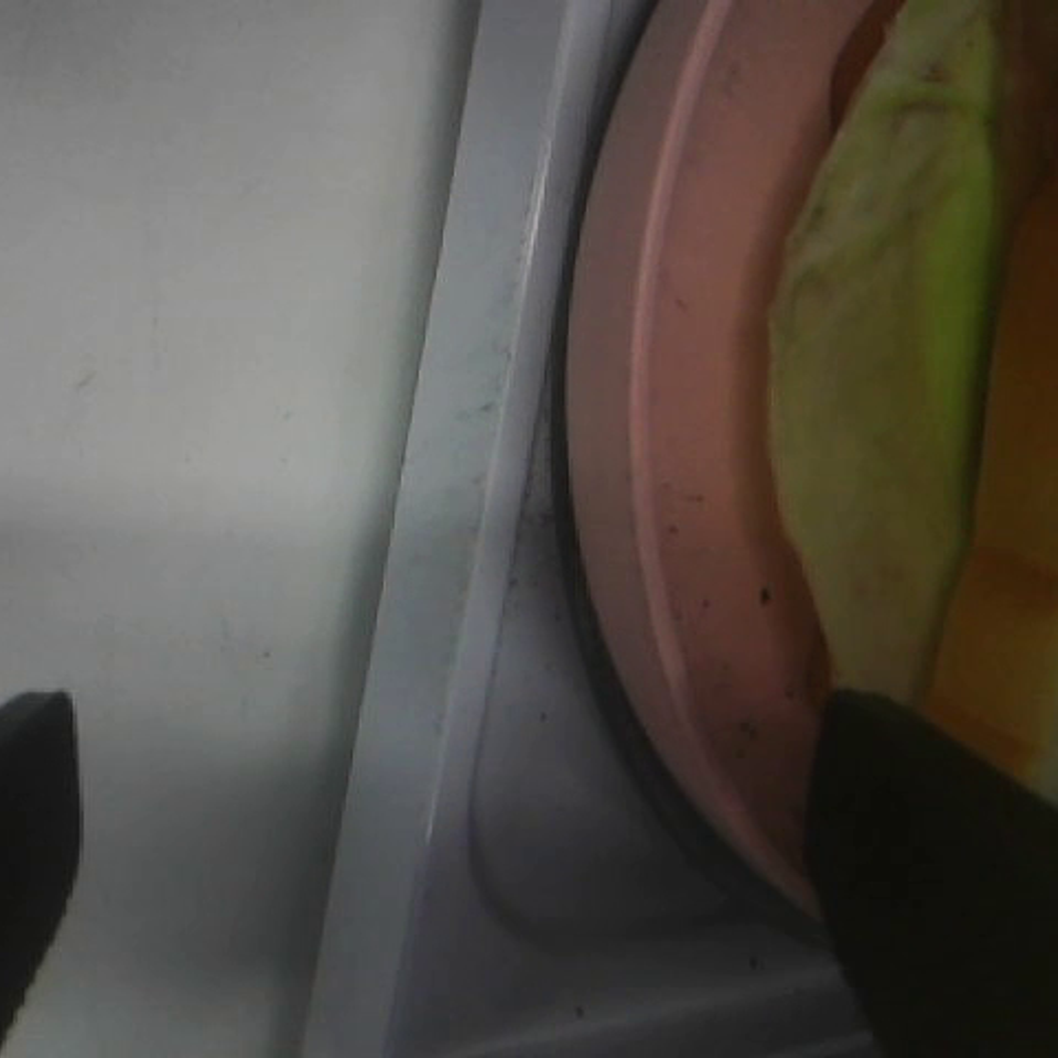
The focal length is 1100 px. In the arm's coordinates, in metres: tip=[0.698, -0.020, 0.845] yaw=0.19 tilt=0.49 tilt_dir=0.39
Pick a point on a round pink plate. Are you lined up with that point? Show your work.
Round pink plate: pixel (721, 122)
Going straight down, the gripper lands at: (189, 528)
Error right in the picture ≈ 0.074 m
Error up in the picture ≈ 0.071 m
Picture right, in the arm's axes = (cos(yaw), sin(yaw)) = (cos(0.19), sin(0.19)) = (0.982, 0.189)
Picture up, in the arm's axes = (-sin(yaw), cos(yaw)) = (-0.189, 0.982)
Move = error right × picture right + error up × picture up = 0.074 × (0.982, 0.189) + 0.071 × (-0.189, 0.982) = (0.059, 0.084) m
Target = tip + move = (0.698, -0.020) + (0.059, 0.084) = (0.757, 0.064) m
Distance to move = √(0.059² + 0.084²) = 0.103 m
Lined up (within 0.02 m)? 0.103 ≥ 0.02, so no
